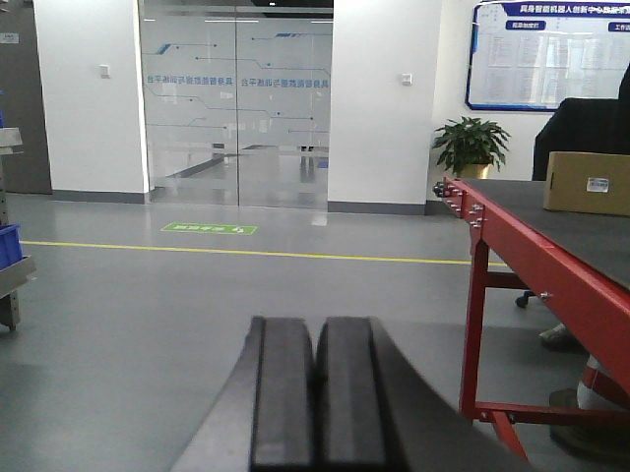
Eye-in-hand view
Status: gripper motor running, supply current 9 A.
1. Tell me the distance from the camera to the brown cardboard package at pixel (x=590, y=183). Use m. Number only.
1.23
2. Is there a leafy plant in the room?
Yes, there is.
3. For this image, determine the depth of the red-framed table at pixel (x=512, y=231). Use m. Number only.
1.11
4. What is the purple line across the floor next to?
The line across the floor is yellow, not purple; it runs near a green floor marking.
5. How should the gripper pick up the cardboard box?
Grip opposite sides gently, without crushing it.
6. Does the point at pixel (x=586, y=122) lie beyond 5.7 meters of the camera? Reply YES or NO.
NO
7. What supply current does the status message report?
9 A
